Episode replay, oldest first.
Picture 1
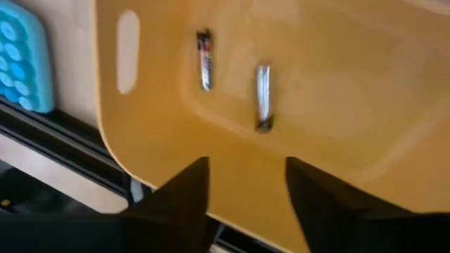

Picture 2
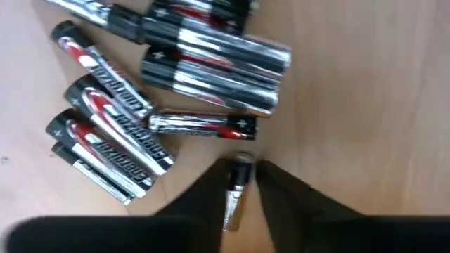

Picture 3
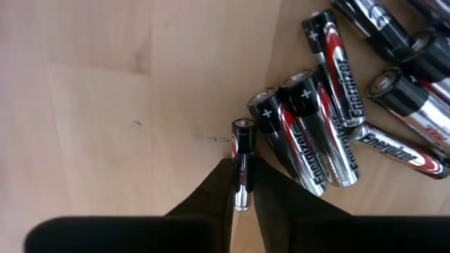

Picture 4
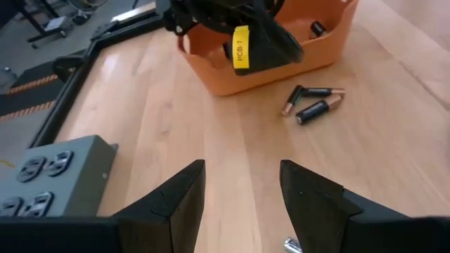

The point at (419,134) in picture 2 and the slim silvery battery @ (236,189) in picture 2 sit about 8 centimeters from each other.
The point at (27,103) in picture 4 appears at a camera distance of 240 centimeters.
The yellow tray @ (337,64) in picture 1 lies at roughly 15 centimeters from the camera.
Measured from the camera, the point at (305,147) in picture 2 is 9 centimeters away.
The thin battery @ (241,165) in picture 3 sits 8 centimeters from the camera.
